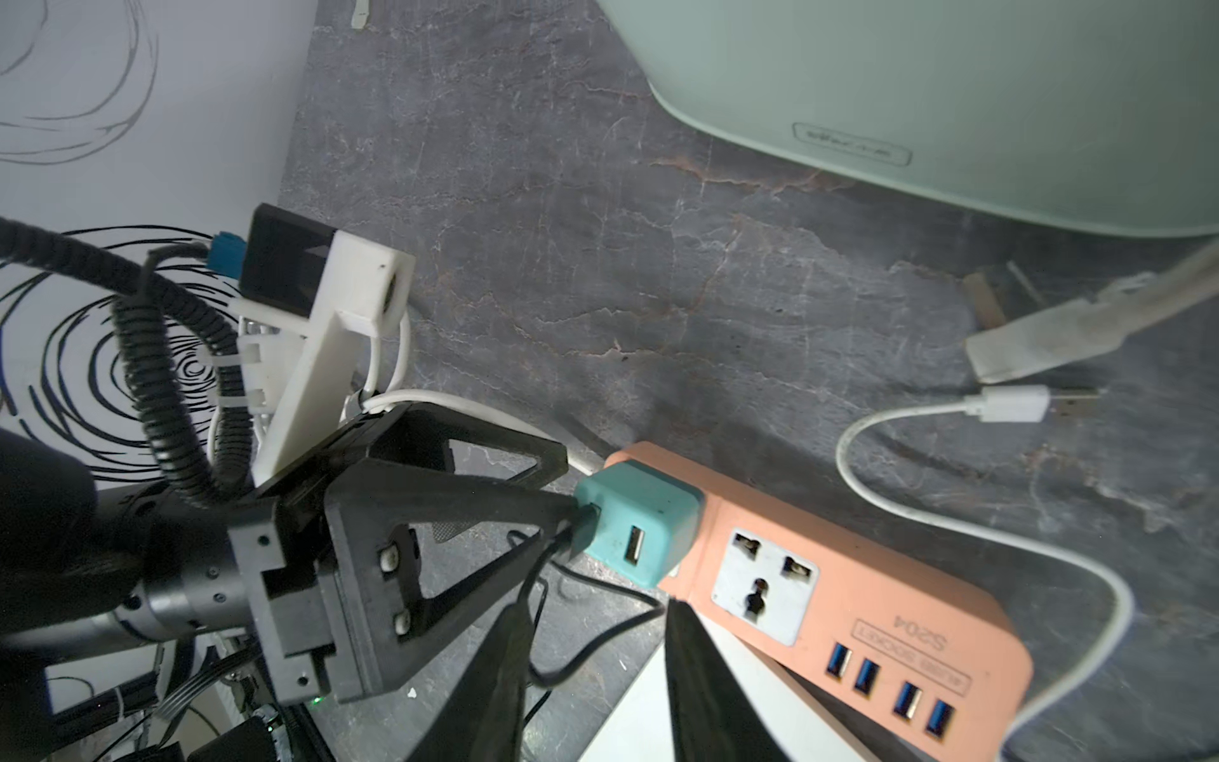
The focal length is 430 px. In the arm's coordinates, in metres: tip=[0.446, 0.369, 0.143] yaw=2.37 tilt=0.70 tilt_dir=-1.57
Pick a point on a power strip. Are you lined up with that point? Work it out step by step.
Power strip: at (891, 633)
Going straight down, the gripper lands at: (701, 527)
Error right in the image: about 0.060 m
Error up in the image: about -0.031 m
Image right, in the arm's axes = (cos(yaw), sin(yaw)) = (cos(2.37), sin(2.37)) = (-0.717, 0.697)
Image up, in the arm's axes = (-sin(yaw), cos(yaw)) = (-0.697, -0.717)
Move = error right * image right + error up * image up = 0.060 * (-0.717, 0.697) + (-0.031) * (-0.697, -0.717) = (-0.021, 0.064) m
New position = tip + move = (0.446, 0.369) + (-0.021, 0.064) = (0.425, 0.433) m
Distance to move = sqrt((-0.021)^2 + 0.064^2) = 0.067 m
Lined up (within 0.02 m)? 0.067 >= 0.02, so no
